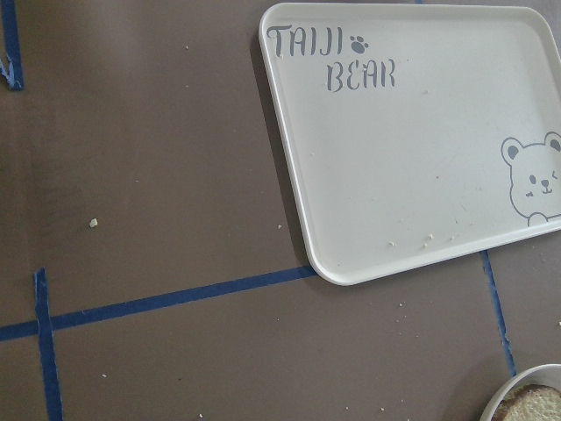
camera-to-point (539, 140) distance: 47 centimeters
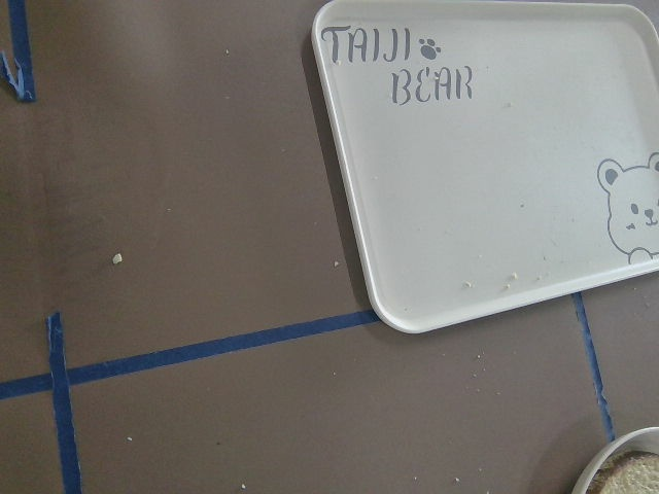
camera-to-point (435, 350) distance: 37 centimeters
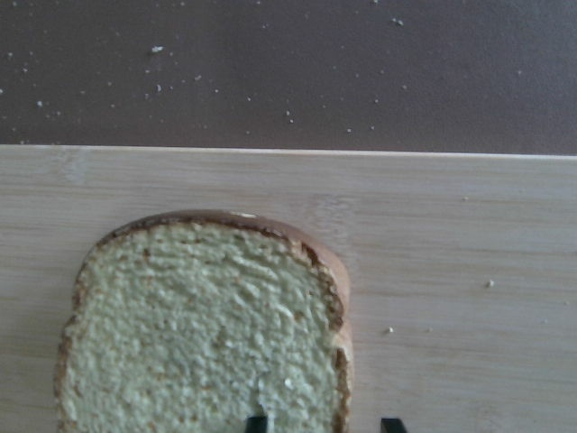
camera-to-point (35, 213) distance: 18 centimeters
